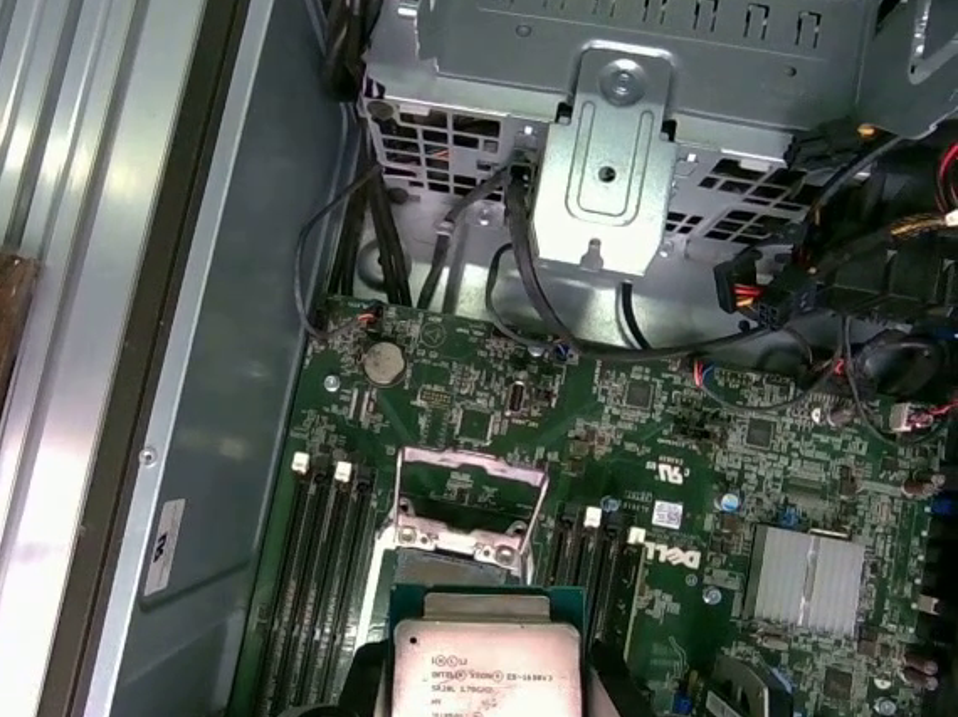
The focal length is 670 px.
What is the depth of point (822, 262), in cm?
23.8
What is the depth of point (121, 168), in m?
0.363
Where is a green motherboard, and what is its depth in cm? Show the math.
Pixel: (694, 512)
Edge pixels: (271, 511), (917, 615)
Size in pixels = √((917 - 271)² + (615 - 511)²) = 654 px
Physical size ≈ 30.4 cm
Depth = focal length × physical size / size in pixels = 670 × 30.4 / 654 = 31.1 cm
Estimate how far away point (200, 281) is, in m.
0.182
